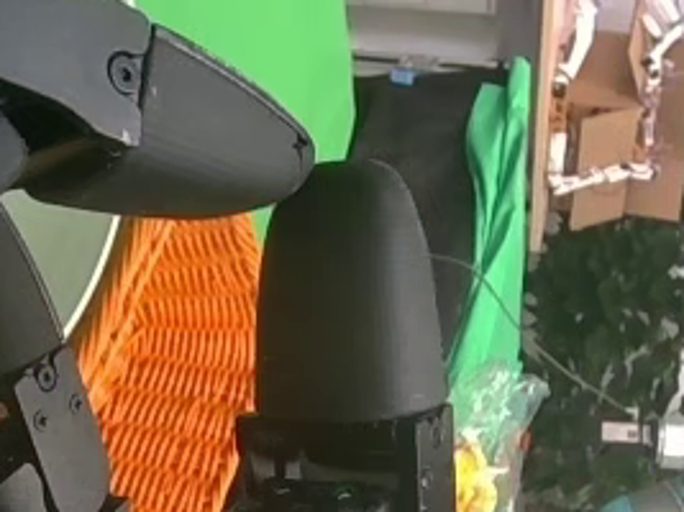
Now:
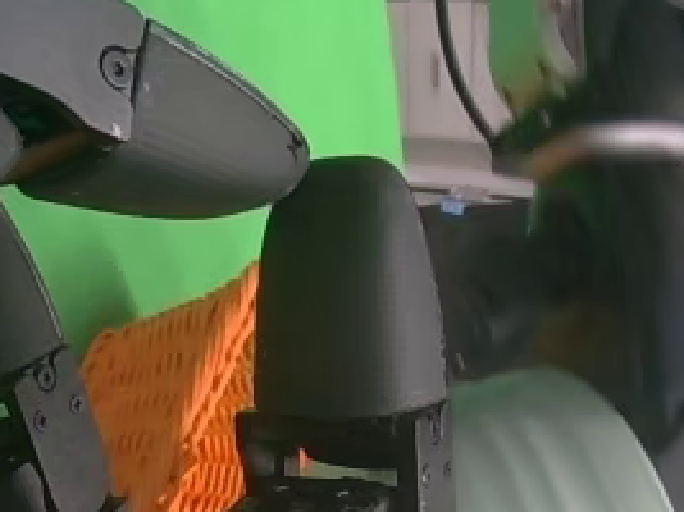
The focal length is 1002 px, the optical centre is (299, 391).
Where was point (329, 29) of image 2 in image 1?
out of view
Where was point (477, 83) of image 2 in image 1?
out of view
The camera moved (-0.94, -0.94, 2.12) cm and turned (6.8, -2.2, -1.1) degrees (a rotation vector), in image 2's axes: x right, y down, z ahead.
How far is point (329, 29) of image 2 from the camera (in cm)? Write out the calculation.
Match in image 1: out of view, so can't triangulate
Depth ≈ 70.1 cm
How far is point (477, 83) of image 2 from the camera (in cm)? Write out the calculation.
Match in image 1: out of view, so can't triangulate
Depth ≈ 233.5 cm
